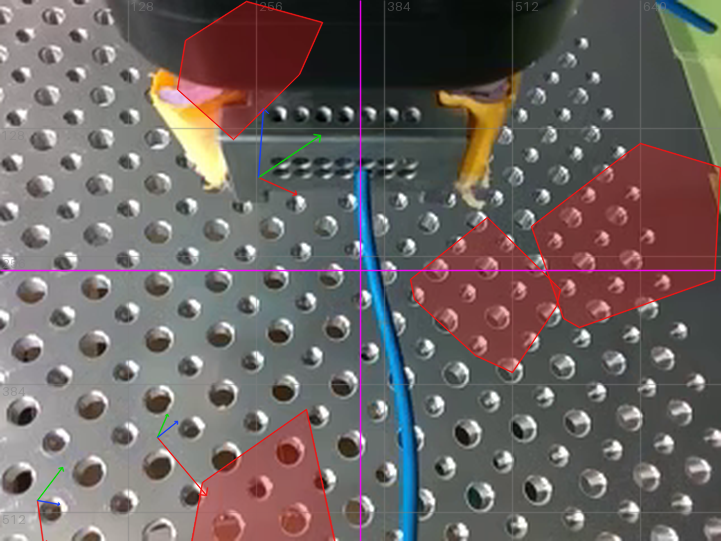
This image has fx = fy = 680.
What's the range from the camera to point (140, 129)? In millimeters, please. Roughly 259 millimetres.
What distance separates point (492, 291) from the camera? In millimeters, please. Roughly 255 millimetres.
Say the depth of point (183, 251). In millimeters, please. Roughly 242 millimetres.
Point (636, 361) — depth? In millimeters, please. Roughly 252 millimetres.
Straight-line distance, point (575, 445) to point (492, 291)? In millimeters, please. Roughly 60 millimetres.
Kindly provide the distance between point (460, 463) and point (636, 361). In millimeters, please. Roughly 79 millimetres.
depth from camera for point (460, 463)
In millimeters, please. Roughly 227 millimetres.
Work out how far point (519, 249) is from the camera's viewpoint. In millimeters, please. Roughly 264 millimetres.
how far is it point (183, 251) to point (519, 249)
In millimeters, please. Roughly 127 millimetres.
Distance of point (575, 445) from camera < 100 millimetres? No.
